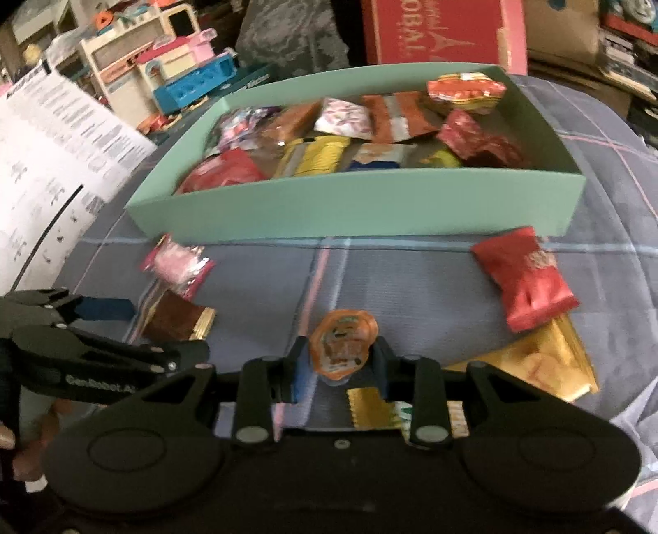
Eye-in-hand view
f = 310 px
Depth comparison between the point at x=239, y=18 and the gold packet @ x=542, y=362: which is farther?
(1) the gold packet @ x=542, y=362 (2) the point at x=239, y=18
(2)
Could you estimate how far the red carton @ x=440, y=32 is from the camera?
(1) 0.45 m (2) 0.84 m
(1)
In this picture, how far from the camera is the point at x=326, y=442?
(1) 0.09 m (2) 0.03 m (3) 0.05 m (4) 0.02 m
(3)
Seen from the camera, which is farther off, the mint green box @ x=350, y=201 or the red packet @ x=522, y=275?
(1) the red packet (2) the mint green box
(2)
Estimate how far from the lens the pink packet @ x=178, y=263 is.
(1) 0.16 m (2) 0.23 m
(2)
